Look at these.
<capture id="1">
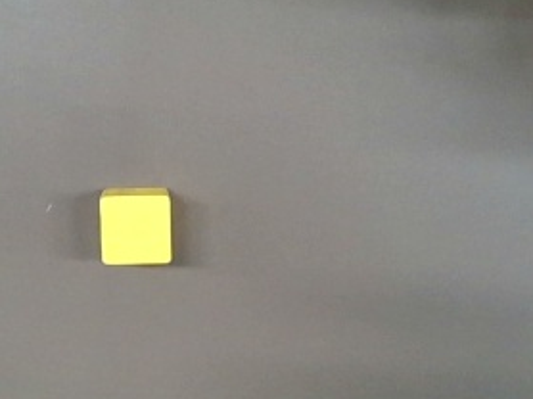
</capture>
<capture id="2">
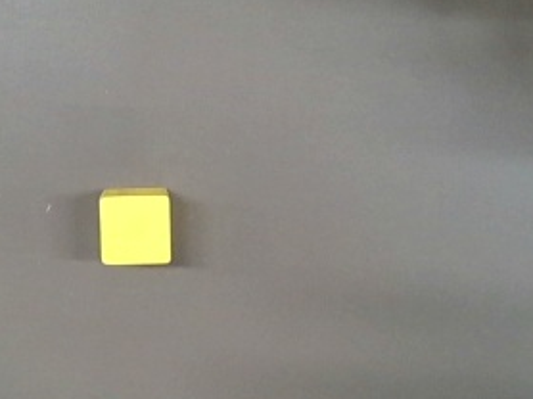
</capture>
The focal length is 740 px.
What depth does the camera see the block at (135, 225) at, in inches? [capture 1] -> Maybe 20.5 inches.
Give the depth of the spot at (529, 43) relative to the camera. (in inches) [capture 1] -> Around 23.2 inches.
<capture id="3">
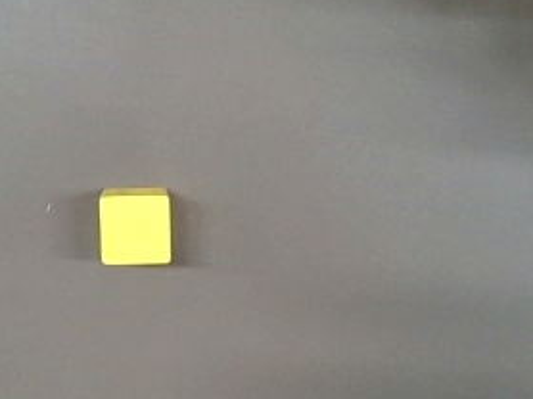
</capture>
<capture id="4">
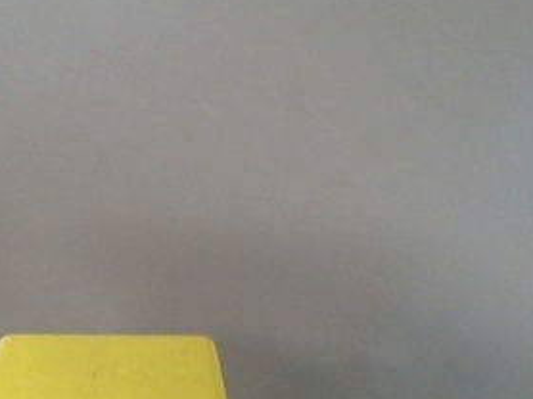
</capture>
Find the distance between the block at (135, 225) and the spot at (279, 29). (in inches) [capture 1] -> My estimate is 7.2 inches.
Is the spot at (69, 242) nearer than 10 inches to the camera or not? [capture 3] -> No.
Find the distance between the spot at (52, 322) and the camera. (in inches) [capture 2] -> Approximately 22.5 inches.
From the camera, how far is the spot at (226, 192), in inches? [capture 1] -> Roughly 22.6 inches from the viewpoint.
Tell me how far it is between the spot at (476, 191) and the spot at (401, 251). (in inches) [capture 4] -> They're about 1.6 inches apart.
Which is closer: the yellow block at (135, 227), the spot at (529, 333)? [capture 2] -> The nearer one is the yellow block at (135, 227).
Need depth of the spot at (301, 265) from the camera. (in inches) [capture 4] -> Approximately 12.8 inches.
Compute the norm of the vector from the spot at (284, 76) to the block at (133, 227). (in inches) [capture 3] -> About 6.4 inches apart.
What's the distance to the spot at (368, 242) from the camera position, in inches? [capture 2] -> Roughly 23.4 inches from the viewpoint.
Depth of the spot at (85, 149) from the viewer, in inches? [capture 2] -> I'd estimate 21.9 inches.
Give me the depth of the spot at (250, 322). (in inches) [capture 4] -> 12.8 inches or so.
